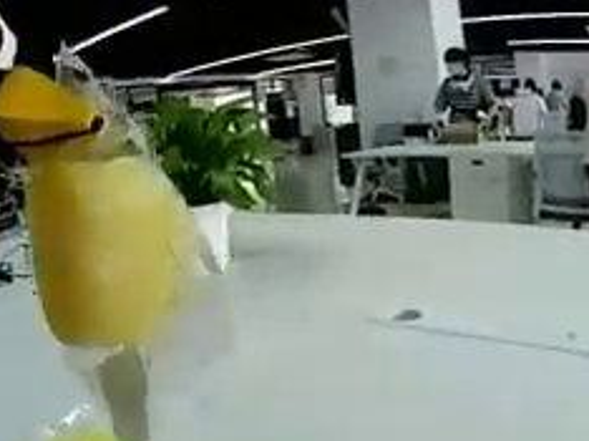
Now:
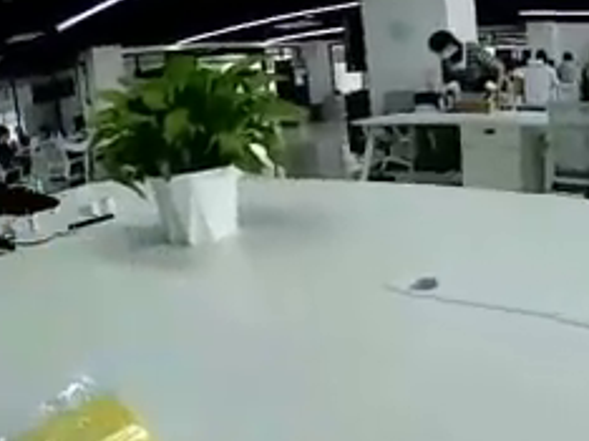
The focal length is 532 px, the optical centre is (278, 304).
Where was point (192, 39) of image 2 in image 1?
[184, 72]
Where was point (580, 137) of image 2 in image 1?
[568, 165]
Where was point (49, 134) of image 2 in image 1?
hidden
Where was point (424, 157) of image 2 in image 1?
[413, 189]
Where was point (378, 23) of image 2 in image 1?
[368, 56]
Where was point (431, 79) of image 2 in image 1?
[421, 110]
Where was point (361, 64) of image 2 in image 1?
[350, 97]
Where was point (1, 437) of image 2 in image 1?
out of view
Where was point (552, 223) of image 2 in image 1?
[539, 253]
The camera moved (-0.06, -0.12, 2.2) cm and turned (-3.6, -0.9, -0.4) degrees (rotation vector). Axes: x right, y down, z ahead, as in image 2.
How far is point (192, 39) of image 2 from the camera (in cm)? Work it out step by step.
Match in image 1: (184, 72)
Lens distortion: too large to triangulate
Estimated depth ≈ 611.7 cm
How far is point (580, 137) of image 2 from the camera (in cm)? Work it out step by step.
Match in image 1: (568, 165)
Lens distortion: too large to triangulate
Estimated depth ≈ 274.7 cm
